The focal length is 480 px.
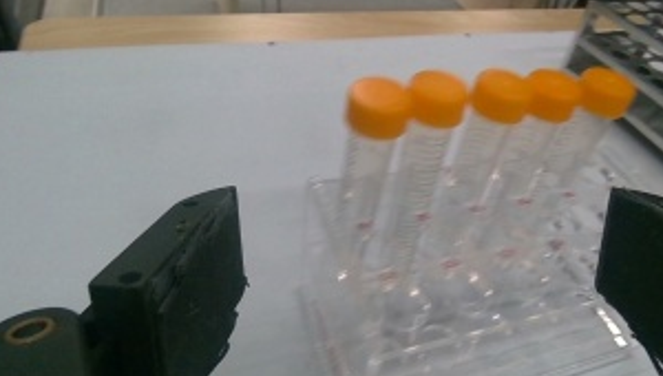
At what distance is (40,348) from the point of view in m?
0.058

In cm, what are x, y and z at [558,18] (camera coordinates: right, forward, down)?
(29.3, 60.4, -21.9)

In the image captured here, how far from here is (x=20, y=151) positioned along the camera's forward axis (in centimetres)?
29.8

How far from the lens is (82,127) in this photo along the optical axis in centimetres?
32.0

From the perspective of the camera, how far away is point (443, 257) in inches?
6.84

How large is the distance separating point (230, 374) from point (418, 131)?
0.130m

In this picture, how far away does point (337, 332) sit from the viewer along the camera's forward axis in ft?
0.733

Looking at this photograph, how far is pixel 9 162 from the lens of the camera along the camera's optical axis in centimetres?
29.1

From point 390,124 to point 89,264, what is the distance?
175 millimetres

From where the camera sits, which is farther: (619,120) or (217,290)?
(619,120)

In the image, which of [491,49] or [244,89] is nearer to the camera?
[244,89]

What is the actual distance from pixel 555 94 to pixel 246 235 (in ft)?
0.558

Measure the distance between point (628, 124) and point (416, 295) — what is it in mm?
327

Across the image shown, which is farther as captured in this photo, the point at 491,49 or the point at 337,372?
the point at 491,49

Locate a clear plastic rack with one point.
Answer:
[478,350]

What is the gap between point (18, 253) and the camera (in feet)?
0.802

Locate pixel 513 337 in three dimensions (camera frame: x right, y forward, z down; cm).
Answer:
(9.0, 22.7, 7.4)

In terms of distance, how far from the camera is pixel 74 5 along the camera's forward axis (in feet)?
6.508
